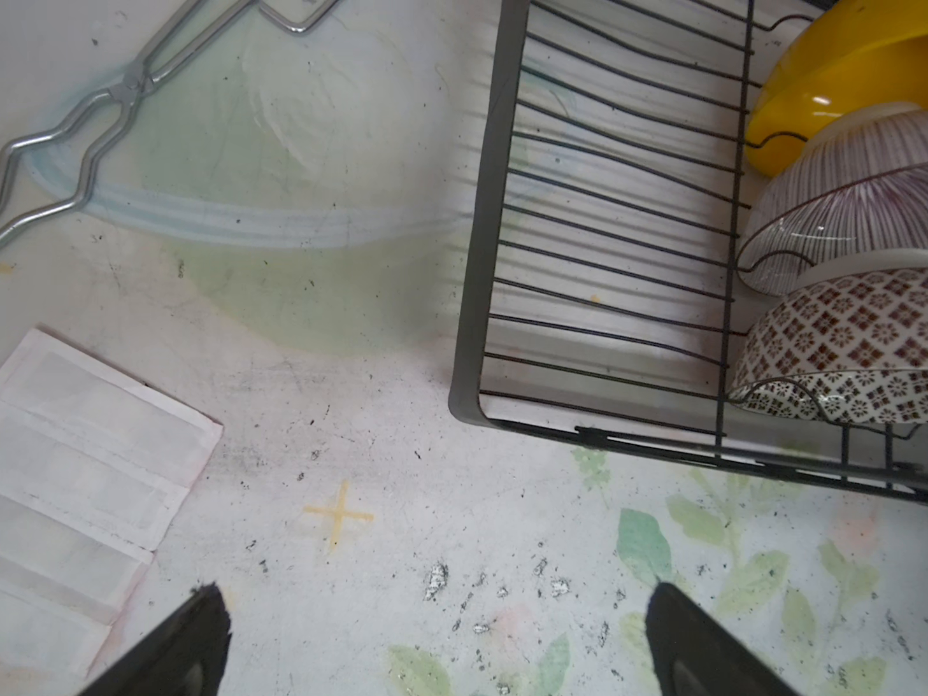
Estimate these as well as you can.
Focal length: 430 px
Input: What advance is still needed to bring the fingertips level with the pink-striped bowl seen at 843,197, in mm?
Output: 145 mm.
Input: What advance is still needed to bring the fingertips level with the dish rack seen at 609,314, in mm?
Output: 174 mm.
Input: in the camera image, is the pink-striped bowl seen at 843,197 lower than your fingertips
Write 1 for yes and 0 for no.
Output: 0.
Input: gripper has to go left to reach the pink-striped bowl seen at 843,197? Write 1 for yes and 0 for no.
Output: 0
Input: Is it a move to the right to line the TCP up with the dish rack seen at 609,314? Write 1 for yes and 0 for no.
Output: 1
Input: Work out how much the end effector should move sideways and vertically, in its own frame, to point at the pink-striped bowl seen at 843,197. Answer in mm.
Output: 187 mm to the right; 65 mm up.
